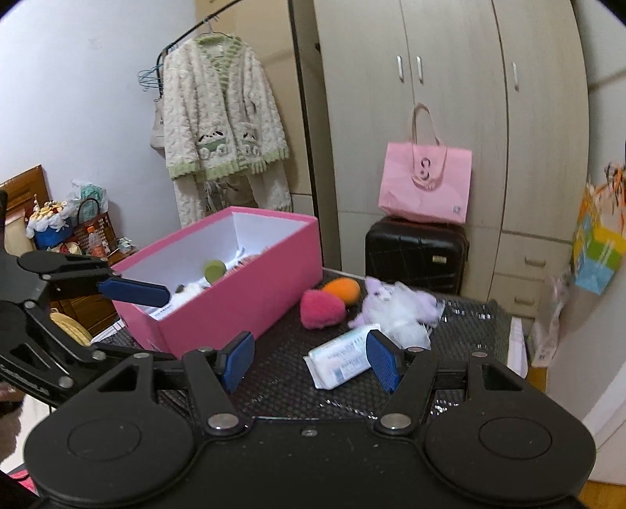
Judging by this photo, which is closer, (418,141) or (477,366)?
(477,366)

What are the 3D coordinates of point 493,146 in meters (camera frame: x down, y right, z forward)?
(-0.443, 0.649, 0.802)

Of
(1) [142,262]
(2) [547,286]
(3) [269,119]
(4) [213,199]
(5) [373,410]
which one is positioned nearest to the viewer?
(5) [373,410]

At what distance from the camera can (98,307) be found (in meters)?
1.042

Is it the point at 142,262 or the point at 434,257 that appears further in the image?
the point at 434,257

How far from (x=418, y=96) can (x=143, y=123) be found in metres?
1.404

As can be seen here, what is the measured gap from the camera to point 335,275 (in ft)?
1.655

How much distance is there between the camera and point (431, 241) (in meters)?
0.887

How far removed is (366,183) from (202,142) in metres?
0.673

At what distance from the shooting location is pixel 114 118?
1140mm

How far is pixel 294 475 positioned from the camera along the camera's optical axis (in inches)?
1.59

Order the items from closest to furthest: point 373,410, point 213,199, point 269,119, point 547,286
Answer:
point 373,410 < point 547,286 < point 269,119 < point 213,199

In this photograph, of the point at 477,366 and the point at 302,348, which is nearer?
the point at 477,366

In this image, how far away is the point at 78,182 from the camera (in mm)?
1074

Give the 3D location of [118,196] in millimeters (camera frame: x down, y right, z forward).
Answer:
(-414, -1037, 1309)

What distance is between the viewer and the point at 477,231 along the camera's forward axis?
98.4 cm

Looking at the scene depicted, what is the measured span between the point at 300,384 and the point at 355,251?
3.436 ft

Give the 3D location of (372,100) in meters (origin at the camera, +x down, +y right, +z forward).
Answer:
(-0.643, 0.240, 0.938)

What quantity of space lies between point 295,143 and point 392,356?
4.461ft

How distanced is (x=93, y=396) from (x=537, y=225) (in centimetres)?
122.5

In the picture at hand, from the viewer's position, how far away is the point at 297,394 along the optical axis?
29.6 centimetres

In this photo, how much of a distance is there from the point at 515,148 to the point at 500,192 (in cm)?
18.1

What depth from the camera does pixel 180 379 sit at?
0.088 meters
